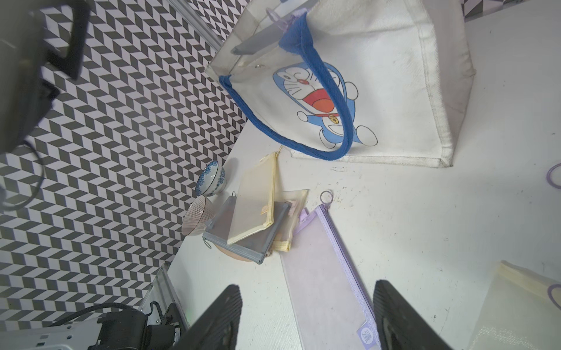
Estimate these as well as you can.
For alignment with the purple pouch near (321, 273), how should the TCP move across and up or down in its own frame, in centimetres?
3.5 cm right; 15.9 cm down.
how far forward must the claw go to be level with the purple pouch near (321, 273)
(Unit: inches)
Around 5.8 in.
